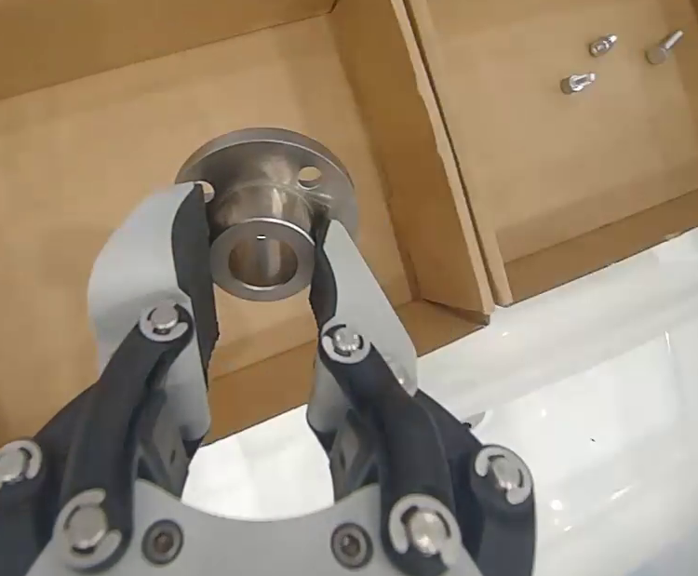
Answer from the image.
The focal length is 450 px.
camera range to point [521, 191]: 347 millimetres
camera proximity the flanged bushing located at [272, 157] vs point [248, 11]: The flanged bushing located at [272, 157]
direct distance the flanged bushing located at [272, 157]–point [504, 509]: 89 millimetres
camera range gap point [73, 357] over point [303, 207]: 119 millimetres
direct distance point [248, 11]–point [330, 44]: 62 millimetres
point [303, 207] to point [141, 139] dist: 178 millimetres
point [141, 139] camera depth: 245 millimetres
